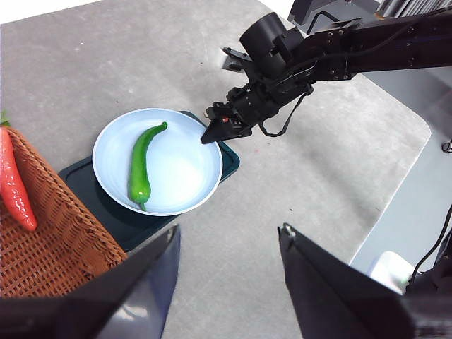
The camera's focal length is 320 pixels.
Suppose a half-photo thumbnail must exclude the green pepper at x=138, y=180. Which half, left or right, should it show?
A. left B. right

B

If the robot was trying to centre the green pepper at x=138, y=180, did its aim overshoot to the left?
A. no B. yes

A

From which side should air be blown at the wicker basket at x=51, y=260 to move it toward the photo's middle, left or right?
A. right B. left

B

